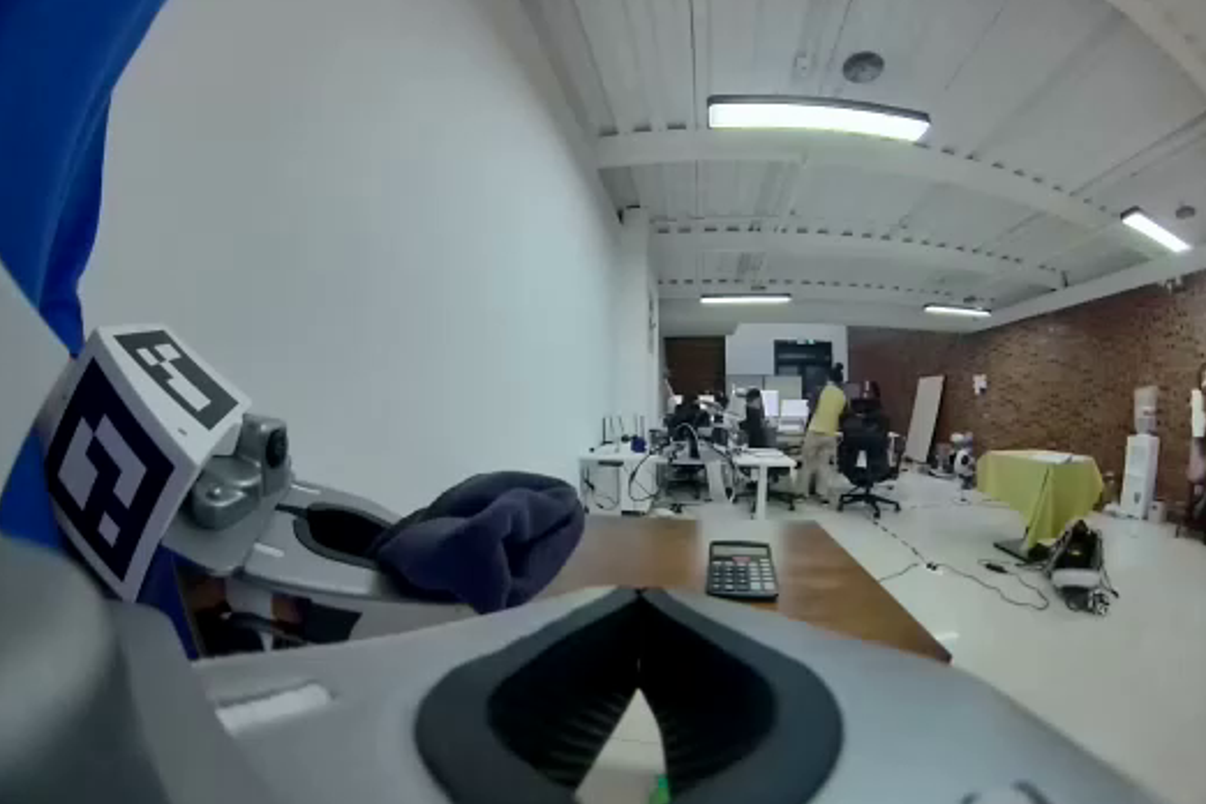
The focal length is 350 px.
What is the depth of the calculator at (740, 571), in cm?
62.5
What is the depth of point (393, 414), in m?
0.747
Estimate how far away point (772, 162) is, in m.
2.233
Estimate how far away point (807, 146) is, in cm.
182.6
